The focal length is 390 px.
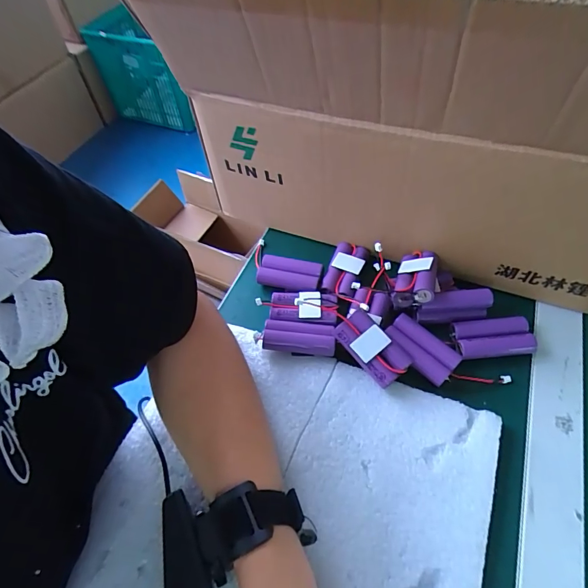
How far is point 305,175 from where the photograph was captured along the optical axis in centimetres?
38.3

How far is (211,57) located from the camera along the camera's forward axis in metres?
0.315

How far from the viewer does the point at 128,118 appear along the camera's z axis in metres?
1.912

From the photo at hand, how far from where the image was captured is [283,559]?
23.1 centimetres

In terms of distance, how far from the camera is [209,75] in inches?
13.10

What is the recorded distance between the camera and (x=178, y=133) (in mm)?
1851

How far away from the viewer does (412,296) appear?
0.352m

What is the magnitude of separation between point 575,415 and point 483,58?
0.941 ft

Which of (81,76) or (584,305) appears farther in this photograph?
(81,76)

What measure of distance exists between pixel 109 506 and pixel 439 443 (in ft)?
0.838

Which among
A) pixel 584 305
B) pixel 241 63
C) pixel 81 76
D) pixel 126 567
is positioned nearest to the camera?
pixel 126 567

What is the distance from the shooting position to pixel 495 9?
20.2 centimetres

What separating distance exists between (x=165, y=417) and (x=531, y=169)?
0.326 meters

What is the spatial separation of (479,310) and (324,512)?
0.227m

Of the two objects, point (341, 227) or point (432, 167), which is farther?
point (341, 227)

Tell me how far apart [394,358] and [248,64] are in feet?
0.862

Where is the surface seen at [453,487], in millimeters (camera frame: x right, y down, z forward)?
(118, 143, 291)

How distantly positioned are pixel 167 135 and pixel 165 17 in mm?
1739

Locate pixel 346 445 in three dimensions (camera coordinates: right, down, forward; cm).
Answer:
(4.2, 12.1, 31.6)

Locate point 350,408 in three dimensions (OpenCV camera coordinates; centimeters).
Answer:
(4.8, 9.6, 33.2)

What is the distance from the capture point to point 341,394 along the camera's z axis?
1.115ft

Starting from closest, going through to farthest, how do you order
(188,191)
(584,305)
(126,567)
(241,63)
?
(126,567) < (241,63) < (584,305) < (188,191)

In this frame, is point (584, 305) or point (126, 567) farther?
point (584, 305)
